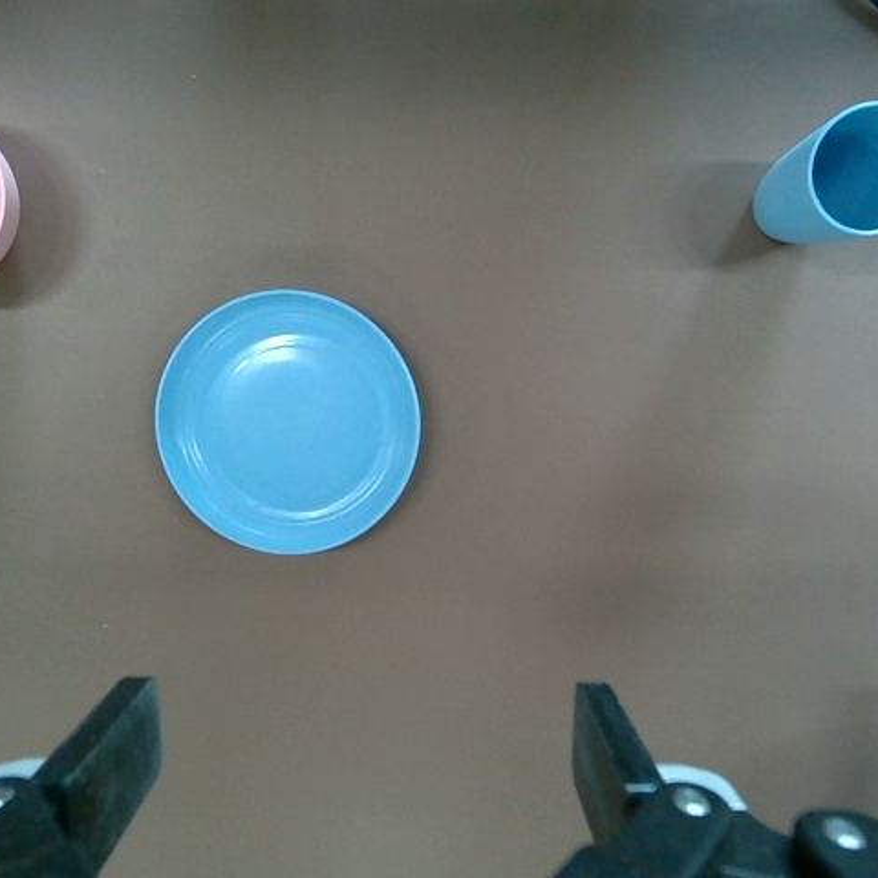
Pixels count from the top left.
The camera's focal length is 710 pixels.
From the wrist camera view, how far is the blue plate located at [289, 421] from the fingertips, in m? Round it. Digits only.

0.40

